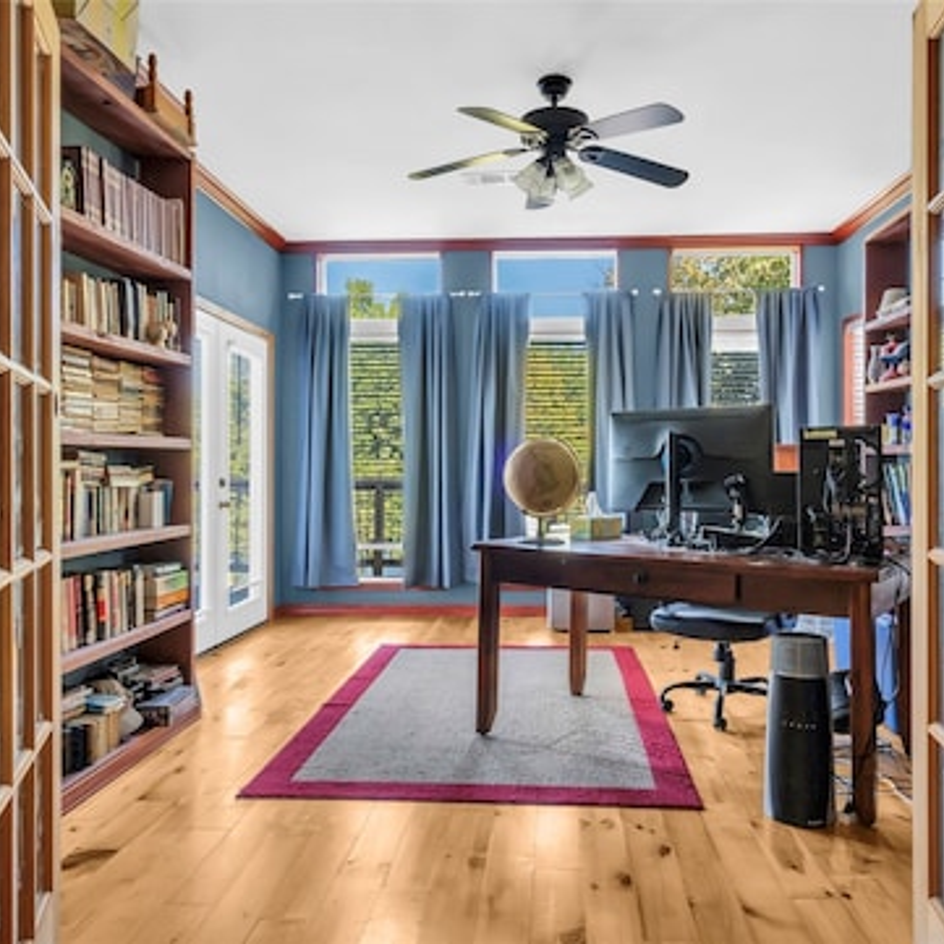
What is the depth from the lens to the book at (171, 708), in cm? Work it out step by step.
Opposite edges: (143, 719), (197, 689)
Physical size parallel to the image plane: about 23.4 cm
Size in pixels = sqrt((197 - 143)^2 + (719 - 689)^2) = 62 px
Focal length: about 780 px
Distance from the camera = focal length * physical size / size in pixels = 780 * 23.4 / 62 = 294.4 cm
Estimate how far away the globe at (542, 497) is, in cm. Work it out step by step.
Opposite edges: (542, 438), (542, 542)
Physical size parallel to the image plane: about 38.2 cm
Size in pixels = 542 - 438 = 104 px
Distance from the camera = focal length * physical size / size in pixels = 780 * 38.2 / 104 = 286.5 cm
